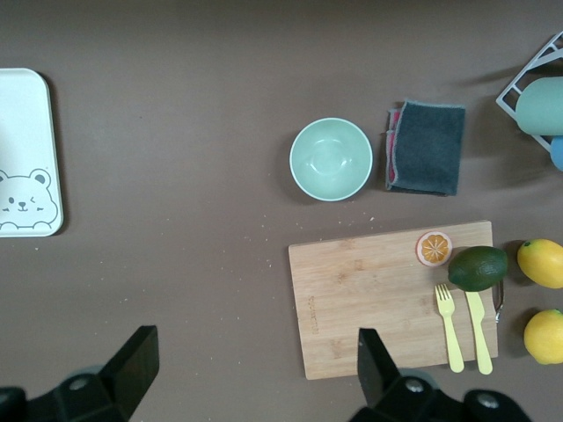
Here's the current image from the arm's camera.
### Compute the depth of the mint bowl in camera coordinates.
20.8 in

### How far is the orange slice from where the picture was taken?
21.3 in

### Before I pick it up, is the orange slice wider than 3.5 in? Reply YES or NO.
NO

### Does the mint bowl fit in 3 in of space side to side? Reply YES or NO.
NO

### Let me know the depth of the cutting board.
21.9 in

